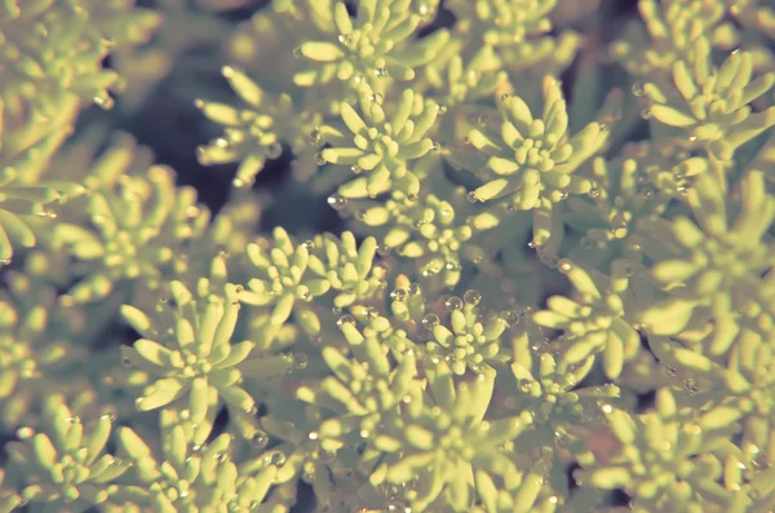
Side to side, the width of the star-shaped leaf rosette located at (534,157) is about 2.4cm.
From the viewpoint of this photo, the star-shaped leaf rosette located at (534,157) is 22.0cm away.
